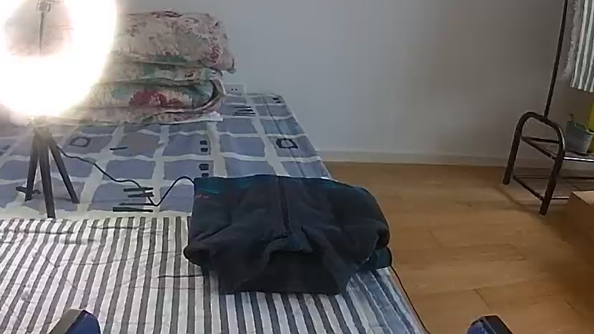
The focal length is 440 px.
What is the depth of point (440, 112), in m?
2.058
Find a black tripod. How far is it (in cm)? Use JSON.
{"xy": [43, 147], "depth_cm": 72.3}
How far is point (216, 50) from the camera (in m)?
1.219
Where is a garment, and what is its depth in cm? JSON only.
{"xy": [261, 231], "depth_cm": 61.2}
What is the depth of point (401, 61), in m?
1.910
